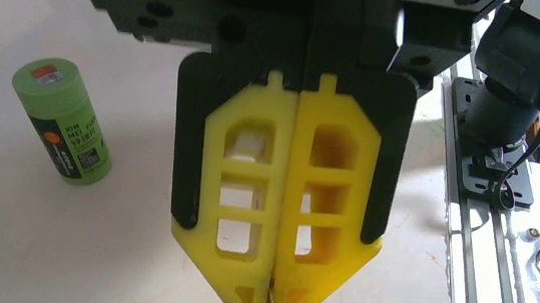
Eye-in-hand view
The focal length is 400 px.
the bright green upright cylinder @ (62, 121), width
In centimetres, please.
4.8 centimetres
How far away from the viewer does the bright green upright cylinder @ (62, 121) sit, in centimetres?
31.4 centimetres
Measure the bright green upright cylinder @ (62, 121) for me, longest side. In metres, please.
0.115 metres
